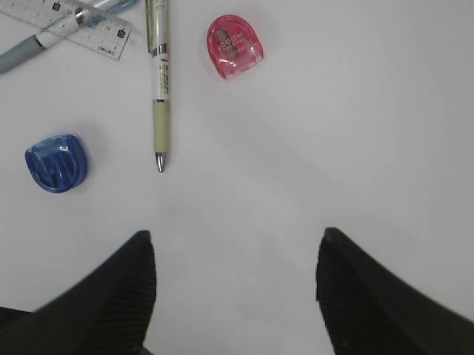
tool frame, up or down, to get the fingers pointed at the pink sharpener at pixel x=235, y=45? up
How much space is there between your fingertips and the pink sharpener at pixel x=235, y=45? 18.1cm
